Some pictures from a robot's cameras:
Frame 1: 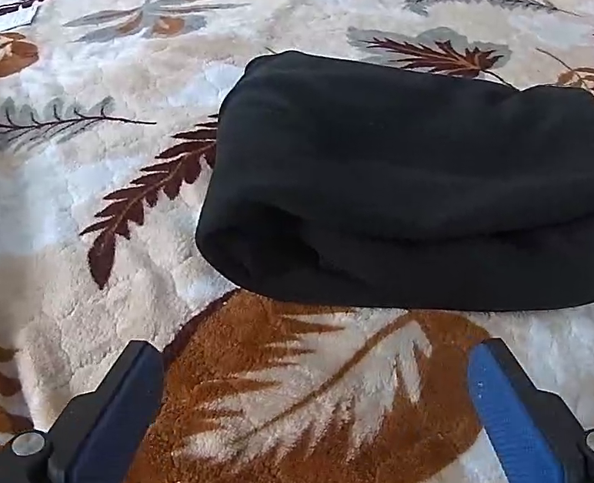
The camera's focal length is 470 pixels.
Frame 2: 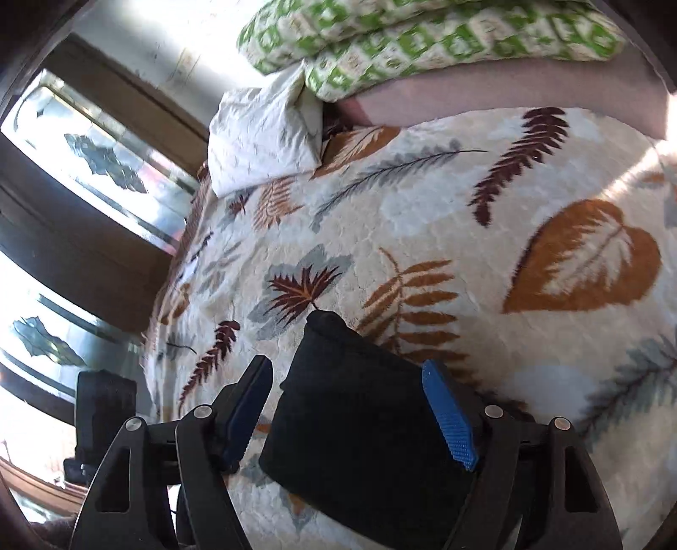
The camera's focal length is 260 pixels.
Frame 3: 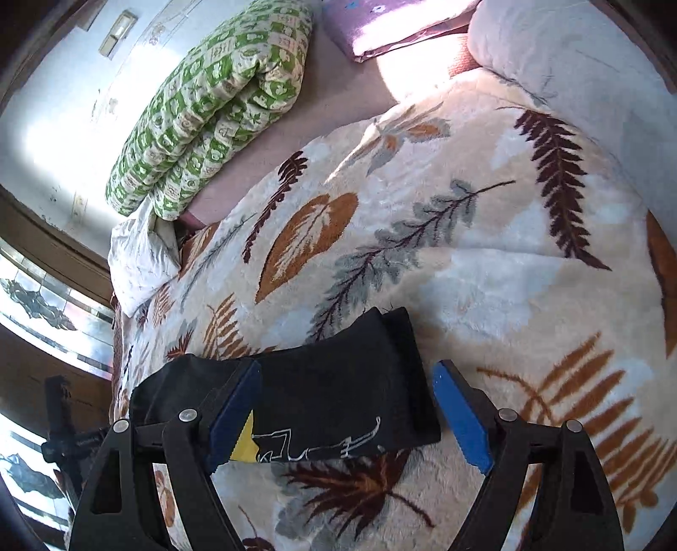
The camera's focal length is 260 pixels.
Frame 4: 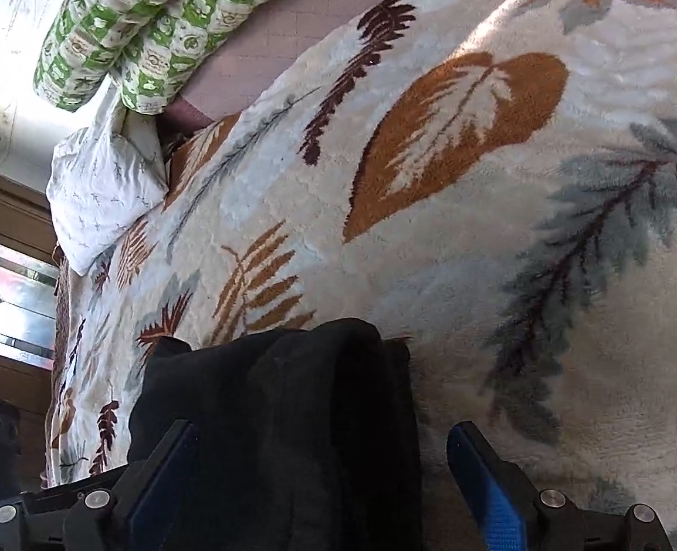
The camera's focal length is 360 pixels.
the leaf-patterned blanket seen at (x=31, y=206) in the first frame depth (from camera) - 223 mm
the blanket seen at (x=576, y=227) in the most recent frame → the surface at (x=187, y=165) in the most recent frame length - 480 mm
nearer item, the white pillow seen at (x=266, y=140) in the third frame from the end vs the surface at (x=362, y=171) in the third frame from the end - the surface at (x=362, y=171) in the third frame from the end
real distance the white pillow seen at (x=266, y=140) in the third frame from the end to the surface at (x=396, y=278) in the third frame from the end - 371 mm
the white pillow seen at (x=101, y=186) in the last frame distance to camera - 462 mm
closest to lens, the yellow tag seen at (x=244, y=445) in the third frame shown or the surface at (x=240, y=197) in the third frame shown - the yellow tag seen at (x=244, y=445) in the third frame shown
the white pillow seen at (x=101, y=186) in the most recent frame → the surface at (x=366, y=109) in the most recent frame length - 442 mm
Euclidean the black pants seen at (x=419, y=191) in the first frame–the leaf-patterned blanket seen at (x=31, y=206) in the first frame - 194 mm
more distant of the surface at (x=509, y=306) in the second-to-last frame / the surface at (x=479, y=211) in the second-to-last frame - the surface at (x=479, y=211) in the second-to-last frame
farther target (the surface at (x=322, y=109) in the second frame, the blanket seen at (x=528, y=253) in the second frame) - the surface at (x=322, y=109) in the second frame
